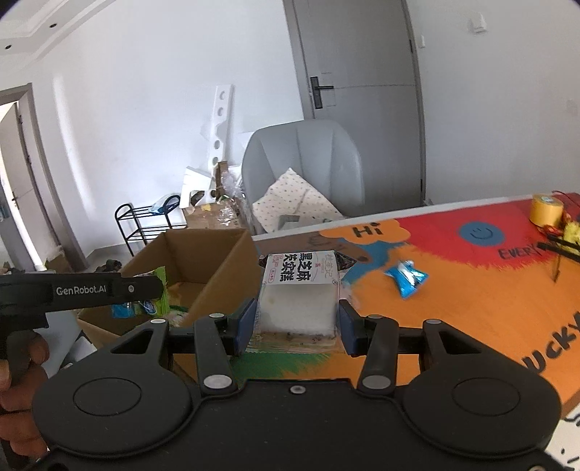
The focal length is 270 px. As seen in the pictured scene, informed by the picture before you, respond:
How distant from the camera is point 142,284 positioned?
0.16 metres

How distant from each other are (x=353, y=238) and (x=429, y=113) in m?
1.66

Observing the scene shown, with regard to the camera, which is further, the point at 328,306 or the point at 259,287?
the point at 259,287

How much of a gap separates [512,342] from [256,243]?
467 millimetres

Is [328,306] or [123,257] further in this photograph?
[123,257]

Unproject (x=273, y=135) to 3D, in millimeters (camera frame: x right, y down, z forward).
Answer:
(-104, -437, 1074)

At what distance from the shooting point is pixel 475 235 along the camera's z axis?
0.42 metres

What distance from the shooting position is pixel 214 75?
5.255 ft

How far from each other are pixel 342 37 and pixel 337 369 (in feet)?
6.48

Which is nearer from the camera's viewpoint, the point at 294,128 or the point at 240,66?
the point at 294,128

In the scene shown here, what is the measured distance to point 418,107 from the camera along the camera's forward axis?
1696 millimetres

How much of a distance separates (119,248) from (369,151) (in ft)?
8.07

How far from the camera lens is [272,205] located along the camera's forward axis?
1.04 metres

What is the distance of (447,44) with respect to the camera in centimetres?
106.6

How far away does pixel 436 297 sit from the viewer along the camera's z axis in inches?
12.54

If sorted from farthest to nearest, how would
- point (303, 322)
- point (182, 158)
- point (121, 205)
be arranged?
point (121, 205) > point (182, 158) > point (303, 322)

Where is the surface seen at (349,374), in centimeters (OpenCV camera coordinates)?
(5.3, 13.9, 25.0)

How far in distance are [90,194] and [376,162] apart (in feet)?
8.54

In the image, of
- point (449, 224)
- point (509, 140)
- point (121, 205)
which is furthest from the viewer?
point (121, 205)

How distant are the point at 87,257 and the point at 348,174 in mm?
2780

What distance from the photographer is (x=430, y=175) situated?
1836mm

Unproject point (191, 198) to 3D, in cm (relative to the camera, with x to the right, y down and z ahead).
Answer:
(-75.3, -29.3, 180.7)

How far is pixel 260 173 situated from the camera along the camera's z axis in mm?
1056
